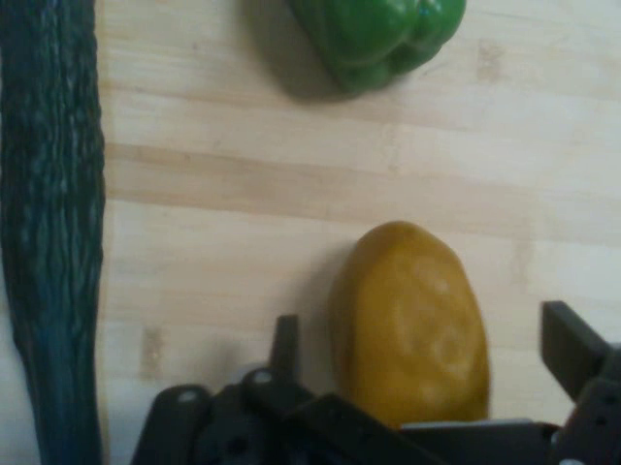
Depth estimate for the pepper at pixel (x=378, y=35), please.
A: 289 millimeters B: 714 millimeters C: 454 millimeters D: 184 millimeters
D: 184 millimeters
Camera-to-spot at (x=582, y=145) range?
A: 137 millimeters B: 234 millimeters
B: 234 millimeters
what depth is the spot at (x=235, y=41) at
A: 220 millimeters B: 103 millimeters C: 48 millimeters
A: 220 millimeters
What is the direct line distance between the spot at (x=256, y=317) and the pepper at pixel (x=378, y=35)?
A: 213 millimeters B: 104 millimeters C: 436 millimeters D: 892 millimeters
B: 104 millimeters
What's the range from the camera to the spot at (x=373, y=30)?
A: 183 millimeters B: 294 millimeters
A: 183 millimeters
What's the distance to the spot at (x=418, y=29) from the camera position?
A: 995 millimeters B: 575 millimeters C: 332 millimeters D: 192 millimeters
D: 192 millimeters
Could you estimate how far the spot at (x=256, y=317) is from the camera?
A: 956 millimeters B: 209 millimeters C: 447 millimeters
B: 209 millimeters
